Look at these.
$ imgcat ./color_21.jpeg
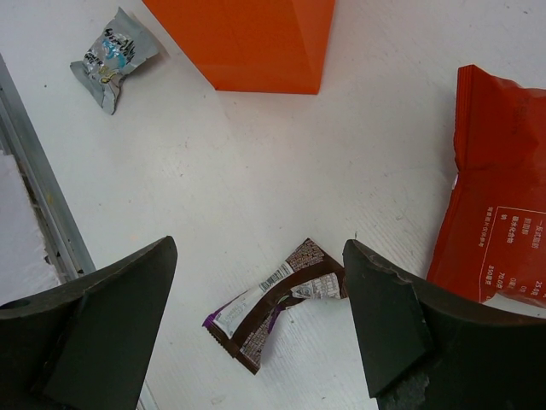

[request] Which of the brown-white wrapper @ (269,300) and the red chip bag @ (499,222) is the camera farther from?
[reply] The brown-white wrapper
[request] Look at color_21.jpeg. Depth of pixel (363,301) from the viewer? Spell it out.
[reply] Twelve centimetres
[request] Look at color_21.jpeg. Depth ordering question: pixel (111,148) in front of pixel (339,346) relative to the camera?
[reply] No
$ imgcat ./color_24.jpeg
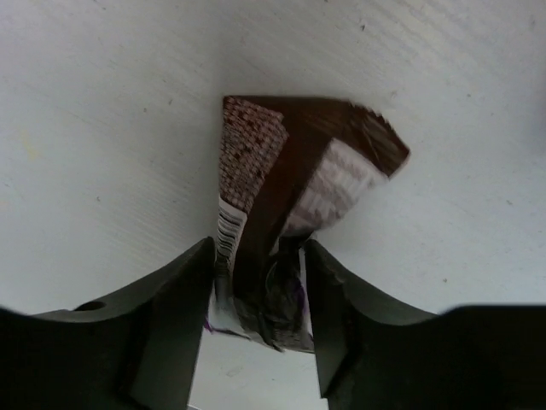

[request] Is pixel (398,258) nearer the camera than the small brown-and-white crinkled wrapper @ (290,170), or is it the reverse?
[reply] The small brown-and-white crinkled wrapper @ (290,170)
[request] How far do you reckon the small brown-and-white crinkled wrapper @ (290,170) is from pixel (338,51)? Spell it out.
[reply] Four centimetres
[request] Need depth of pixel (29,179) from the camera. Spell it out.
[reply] Fourteen centimetres
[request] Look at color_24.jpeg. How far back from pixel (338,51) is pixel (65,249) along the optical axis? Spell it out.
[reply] Six centimetres
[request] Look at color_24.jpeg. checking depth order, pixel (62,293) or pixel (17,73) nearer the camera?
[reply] Pixel (17,73)
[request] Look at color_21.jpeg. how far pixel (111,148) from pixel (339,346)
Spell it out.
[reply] Thirty-two centimetres
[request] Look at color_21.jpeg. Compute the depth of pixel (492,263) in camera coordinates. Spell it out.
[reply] Twenty-one centimetres
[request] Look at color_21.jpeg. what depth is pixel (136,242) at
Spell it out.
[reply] Thirty-five centimetres
